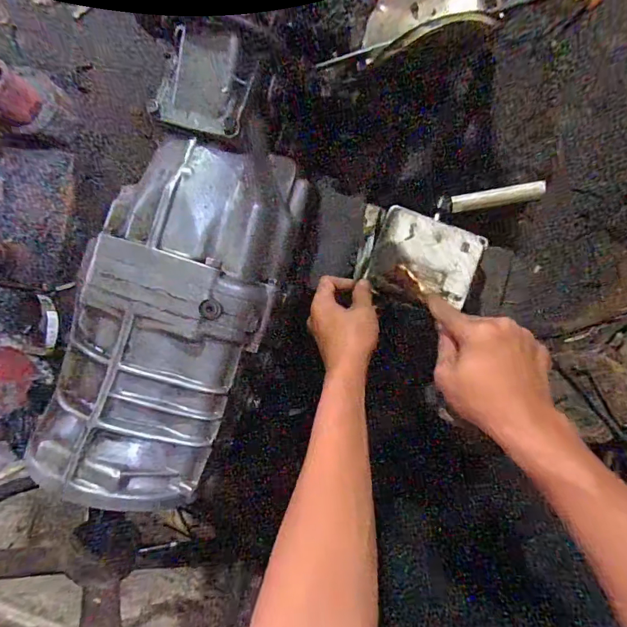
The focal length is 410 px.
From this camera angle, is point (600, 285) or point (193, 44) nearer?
point (193, 44)

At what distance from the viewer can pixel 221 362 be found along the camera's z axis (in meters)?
0.410

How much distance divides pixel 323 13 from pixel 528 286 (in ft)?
2.897

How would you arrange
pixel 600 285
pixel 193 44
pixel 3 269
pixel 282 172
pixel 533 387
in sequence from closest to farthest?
pixel 533 387 < pixel 193 44 < pixel 282 172 < pixel 600 285 < pixel 3 269

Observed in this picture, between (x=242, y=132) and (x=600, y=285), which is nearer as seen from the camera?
(x=242, y=132)

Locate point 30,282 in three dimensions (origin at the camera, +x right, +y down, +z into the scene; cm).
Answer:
(-86.1, -9.5, 125.8)

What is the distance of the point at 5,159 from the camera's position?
44.45 inches

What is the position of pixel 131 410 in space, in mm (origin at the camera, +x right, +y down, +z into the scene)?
(-176, 94, 400)

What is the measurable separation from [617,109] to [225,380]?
121.6 cm

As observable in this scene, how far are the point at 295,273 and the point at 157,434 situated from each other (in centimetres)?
22.0

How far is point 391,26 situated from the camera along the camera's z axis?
0.455m

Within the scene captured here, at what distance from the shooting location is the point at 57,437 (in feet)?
1.298

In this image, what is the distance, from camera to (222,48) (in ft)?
1.249

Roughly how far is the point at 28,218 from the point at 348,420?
1289mm

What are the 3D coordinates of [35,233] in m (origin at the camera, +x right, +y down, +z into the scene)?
(-0.841, -0.242, 1.251)

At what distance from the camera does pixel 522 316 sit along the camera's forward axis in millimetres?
1076

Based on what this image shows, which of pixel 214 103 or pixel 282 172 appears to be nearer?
pixel 214 103

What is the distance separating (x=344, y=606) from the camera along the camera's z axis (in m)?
0.259

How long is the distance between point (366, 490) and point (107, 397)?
25.2 centimetres

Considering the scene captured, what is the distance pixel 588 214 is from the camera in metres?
1.044

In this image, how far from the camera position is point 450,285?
470mm

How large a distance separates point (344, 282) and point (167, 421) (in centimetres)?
24.5

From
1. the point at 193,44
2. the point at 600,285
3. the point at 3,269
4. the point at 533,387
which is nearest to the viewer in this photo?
the point at 533,387
